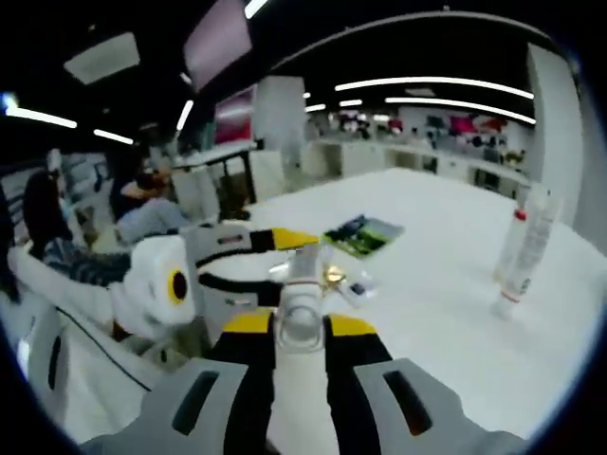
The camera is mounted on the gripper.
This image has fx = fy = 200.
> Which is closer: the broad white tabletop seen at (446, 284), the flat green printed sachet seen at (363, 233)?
broad white tabletop
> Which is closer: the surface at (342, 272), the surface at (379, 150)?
surface at (342, 272)
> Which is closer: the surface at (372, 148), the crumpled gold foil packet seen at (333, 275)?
crumpled gold foil packet seen at (333, 275)
